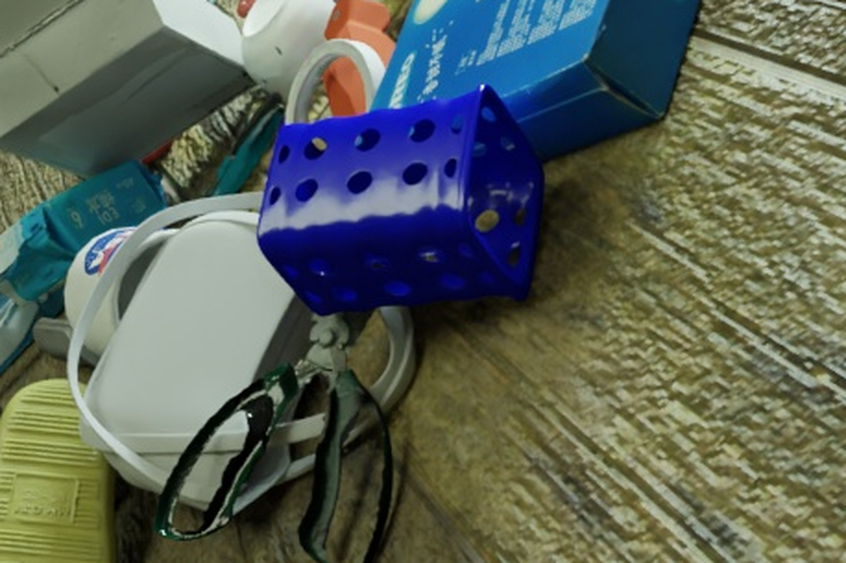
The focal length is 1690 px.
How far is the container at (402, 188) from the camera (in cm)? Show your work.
Opposite edges: (261, 201), (542, 201)
Actual size ≈ 13.9 cm
Apparent size = 542 - 261 = 281 px
Distance from the camera = focal length · actual size / apparent size = 1690 · 13.9 / 281 = 83.6 cm
